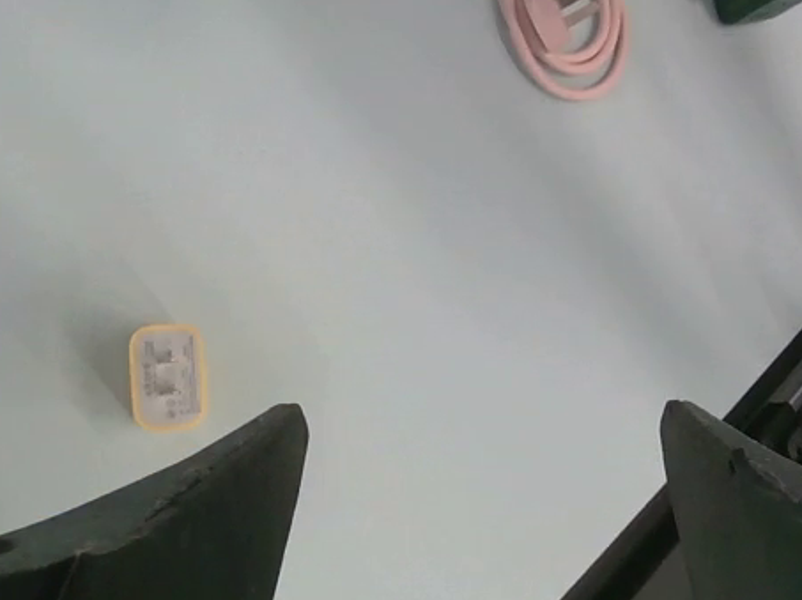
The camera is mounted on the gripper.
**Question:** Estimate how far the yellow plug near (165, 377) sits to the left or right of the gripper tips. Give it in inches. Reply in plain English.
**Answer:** Taken left-right from the claw, the yellow plug near (165, 377) is located 5.1 in left.

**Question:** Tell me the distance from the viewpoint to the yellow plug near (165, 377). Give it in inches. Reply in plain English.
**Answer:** Looking through the camera, the yellow plug near (165, 377) is about 11.0 in away.

